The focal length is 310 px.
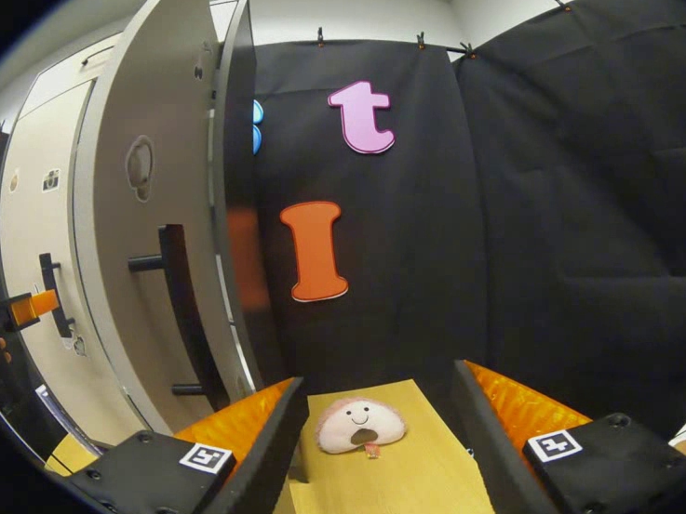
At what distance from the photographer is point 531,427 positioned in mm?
68

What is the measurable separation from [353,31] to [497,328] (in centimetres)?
53.6

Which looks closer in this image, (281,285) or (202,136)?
(202,136)

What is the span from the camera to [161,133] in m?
0.081

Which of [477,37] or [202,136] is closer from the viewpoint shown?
[202,136]

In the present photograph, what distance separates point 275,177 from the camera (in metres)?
0.318

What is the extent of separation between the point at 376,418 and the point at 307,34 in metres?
0.527

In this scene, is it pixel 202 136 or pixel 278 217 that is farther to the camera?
pixel 278 217

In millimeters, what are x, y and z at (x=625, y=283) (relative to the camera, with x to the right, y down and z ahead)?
(282, 33, 197)

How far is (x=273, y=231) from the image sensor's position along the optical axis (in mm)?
326

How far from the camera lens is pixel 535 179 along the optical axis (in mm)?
283

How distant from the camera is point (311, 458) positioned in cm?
21.9

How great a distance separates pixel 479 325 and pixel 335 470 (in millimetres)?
278

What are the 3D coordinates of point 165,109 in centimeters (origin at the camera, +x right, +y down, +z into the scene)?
(-6.6, -5.9, 8.1)

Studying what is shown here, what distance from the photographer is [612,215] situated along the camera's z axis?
8.03 inches

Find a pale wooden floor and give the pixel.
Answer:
[389,505]

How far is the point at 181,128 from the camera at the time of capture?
101 millimetres

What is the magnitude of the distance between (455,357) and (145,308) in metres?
0.389
